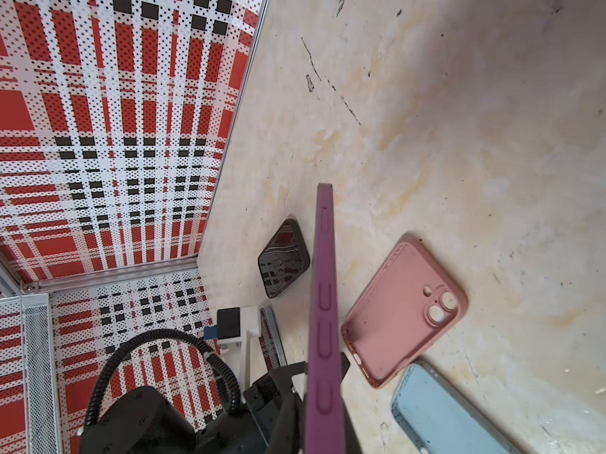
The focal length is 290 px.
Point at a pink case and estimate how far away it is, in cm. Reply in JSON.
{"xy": [390, 330], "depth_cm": 28.3}
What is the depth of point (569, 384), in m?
0.173
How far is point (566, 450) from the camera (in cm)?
17.8
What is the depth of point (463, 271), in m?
0.217
